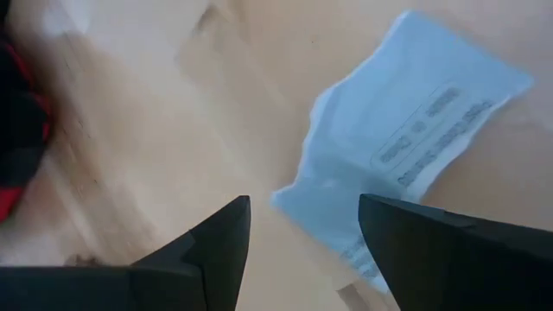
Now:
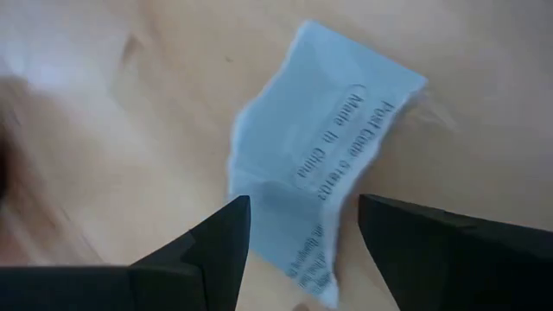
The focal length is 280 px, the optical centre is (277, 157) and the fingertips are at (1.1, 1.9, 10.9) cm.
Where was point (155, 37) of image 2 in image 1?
[237, 12]
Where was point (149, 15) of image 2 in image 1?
out of view
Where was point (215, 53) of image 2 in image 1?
[300, 33]
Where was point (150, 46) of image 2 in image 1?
[230, 18]
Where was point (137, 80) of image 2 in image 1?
[210, 50]
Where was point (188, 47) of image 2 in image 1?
[271, 24]
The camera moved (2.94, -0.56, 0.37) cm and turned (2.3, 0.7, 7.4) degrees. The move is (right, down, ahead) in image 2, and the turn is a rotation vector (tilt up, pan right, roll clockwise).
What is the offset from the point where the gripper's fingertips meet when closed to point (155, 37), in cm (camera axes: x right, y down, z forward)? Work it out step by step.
Match in image 1: (237, 12)
Lens distortion: small
Without the rotation = (237, 12) rotated by (-2.3, -0.7, -7.4) degrees = (217, 32)
Parallax in x = 217 - 155 = 62 px
Pixels from centre = 217 - 277 = -60 px
Depth = (focal length * move right - pixels from centre * move ahead) / parallax = (280 * 2.94 - (-60) * 0.37) / 62 = (823.2 - (-22.2)) / 62 = 845.4 / 62 = 13.6 cm
Right of the camera = (x - centre x) * depth / focal length = (155 - 277) * 13.6 / 280 = -5.9 cm
Down from the camera = (y - centre y) * depth / focal length = (37 - 157) * 13.6 / 280 = -5.8 cm
Offset = (right, down, depth) - fingertips = (-5.9, -5.8, 13.6) - (1.1, 1.9, 10.9) = (-7.0, -7.7, 2.7) cm
If I closed now, would that point be between the fingertips? no
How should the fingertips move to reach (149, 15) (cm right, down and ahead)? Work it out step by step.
Match in image 1: out of view, so can't triangulate
Depth by eye ~ 13.6 cm
Right of the camera = (x - centre x) * depth / focal length = (149 - 277) * 13.6 / 280 = -6.2 cm
Down from the camera = (y - centre y) * depth / focal length = (15 - 157) * 13.6 / 280 = -6.9 cm
Offset = (right, down, depth) - fingertips = (-6.2, -6.9, 13.6) - (1.1, 1.9, 10.9) = (-7.3, -8.8, 2.7) cm
If I closed now, would that point be between the fingertips? no
